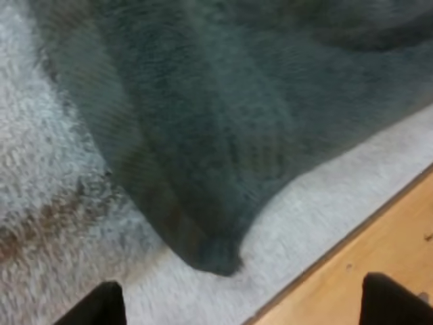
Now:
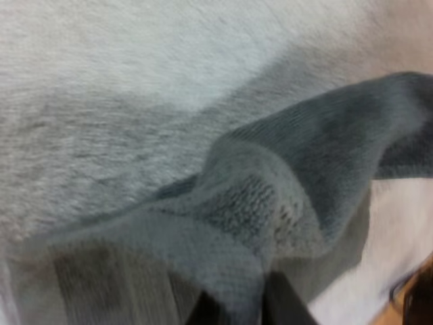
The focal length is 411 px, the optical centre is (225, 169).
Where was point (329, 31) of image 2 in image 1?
out of view
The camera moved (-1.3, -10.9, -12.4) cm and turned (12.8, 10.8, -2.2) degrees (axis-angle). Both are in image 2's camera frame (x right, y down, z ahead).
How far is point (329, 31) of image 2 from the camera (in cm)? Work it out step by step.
Same point in image 1: out of view, so can't triangulate
Estimated depth ≈ 30.0 cm
